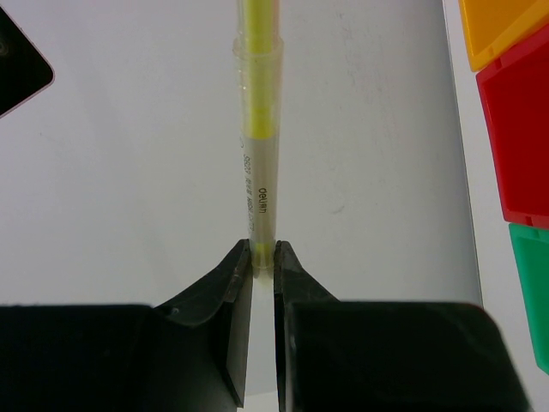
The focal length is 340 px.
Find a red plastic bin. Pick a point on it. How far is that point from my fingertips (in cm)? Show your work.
Where the fingertips would meet: at (263, 247), depth ≈ 14.9 cm
Red plastic bin: at (513, 85), depth ≈ 24.6 cm
Forward = object depth - fingertip depth = 24.6 - 14.9 = 9.7 cm
Right of the fingertips ≈ 18.2 cm
Down from the fingertips ≈ -10.9 cm
Straight-line distance = sqrt(forward^2 + right^2 + down^2) = sqrt(9.7^2 + 18.2^2 + (-10.9)^2) = 23.3 cm
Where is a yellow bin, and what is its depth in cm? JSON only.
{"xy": [496, 25], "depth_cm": 24.5}
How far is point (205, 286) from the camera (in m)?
0.092
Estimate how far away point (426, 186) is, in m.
0.584
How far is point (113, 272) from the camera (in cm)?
64.2
